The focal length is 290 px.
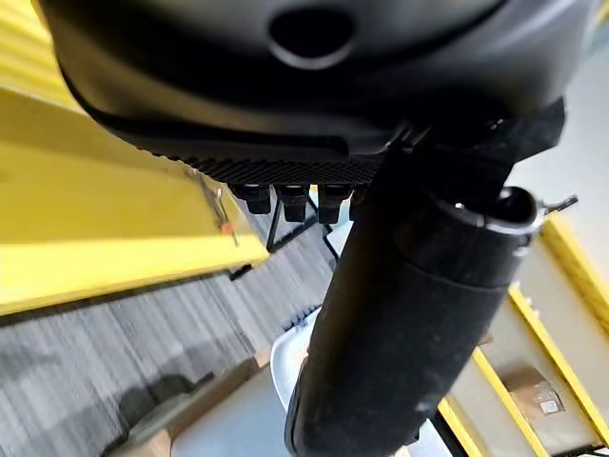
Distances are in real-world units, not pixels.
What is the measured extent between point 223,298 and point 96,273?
19.73 inches

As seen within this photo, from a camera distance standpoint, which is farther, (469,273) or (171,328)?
(171,328)

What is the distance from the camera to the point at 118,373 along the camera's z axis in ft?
1.94

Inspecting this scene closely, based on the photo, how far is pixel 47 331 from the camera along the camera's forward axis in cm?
53.3

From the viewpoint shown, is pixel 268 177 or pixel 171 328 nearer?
pixel 268 177

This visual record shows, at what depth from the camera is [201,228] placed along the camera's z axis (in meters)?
0.75

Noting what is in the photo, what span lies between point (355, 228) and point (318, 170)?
0.063 feet

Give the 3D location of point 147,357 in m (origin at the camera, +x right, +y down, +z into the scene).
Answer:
(-0.390, 0.270, 0.659)

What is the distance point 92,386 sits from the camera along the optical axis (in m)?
0.55

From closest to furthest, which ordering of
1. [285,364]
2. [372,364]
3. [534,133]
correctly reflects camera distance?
1. [534,133]
2. [372,364]
3. [285,364]

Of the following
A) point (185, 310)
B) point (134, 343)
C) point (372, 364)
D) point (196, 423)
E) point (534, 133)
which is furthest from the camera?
point (185, 310)

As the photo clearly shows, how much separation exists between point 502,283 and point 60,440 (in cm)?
69.4

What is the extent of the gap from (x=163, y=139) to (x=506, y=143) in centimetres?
7.4

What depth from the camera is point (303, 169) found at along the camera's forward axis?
80 millimetres

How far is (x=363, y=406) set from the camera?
0.291 feet

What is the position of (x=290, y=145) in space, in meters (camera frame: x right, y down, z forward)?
(-0.006, -0.021, 0.064)

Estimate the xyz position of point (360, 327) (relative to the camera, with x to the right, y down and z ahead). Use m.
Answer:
(0.012, 0.025, 0.081)

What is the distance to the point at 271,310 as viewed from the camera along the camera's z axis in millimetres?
1134

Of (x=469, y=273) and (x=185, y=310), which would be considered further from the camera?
(x=185, y=310)

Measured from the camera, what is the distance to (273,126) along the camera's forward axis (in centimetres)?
5.9

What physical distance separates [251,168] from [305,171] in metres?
0.02

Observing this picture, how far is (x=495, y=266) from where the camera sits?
66 millimetres

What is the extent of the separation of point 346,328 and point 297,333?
1.006ft
